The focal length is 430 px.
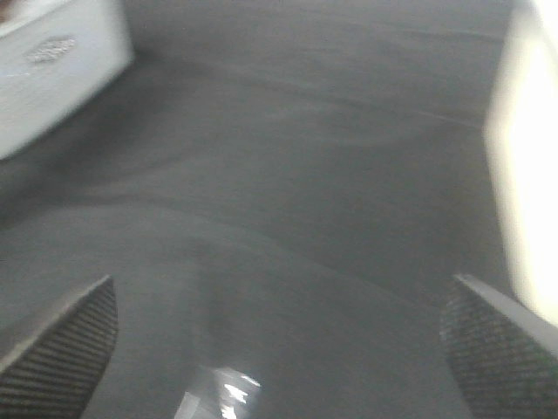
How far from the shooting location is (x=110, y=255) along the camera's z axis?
0.427 m

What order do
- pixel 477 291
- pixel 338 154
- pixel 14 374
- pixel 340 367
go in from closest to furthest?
pixel 14 374
pixel 477 291
pixel 340 367
pixel 338 154

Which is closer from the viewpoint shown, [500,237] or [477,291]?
[477,291]

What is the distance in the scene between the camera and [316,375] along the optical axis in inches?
14.72

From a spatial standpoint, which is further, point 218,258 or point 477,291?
point 218,258

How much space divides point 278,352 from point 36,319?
1.045ft

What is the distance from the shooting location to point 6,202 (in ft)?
1.542

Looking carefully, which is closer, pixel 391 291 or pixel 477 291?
pixel 477 291

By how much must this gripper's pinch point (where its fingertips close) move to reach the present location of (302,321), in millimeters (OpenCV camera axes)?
(22, 86, 283)

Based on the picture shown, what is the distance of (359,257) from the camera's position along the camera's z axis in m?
0.446

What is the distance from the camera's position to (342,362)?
38.2 centimetres

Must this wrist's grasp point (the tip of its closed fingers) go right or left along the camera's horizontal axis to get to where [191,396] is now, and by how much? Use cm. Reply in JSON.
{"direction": "left", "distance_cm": 7.1}

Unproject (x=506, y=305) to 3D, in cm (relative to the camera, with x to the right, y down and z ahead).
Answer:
(5.1, 2.5, 9.8)

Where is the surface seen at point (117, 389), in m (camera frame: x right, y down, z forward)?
(-0.129, 0.156, 0.352)

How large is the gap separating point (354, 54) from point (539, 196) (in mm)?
380

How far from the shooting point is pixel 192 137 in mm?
536

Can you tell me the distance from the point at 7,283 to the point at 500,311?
437mm

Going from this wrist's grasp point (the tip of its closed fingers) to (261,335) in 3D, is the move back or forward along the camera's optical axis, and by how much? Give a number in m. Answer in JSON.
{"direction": "forward", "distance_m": 0.273}

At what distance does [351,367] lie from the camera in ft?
1.245

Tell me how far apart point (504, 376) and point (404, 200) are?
1.337 ft

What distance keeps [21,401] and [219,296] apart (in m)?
0.336

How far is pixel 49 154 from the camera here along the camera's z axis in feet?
1.698

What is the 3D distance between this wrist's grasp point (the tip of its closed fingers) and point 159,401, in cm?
27.9

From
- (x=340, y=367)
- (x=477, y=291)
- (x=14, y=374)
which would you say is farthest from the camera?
(x=340, y=367)

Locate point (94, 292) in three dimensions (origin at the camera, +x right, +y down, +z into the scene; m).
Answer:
(-0.045, 0.024, 0.106)

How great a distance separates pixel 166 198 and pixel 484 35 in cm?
58.0

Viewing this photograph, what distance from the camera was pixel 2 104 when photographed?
49.1 centimetres
